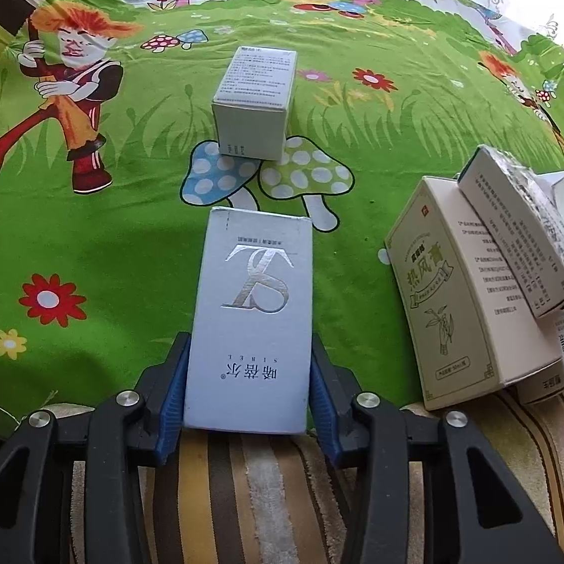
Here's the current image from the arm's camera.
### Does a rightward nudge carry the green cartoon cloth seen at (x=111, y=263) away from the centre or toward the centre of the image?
toward the centre

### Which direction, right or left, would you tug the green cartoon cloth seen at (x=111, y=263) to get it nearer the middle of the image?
right

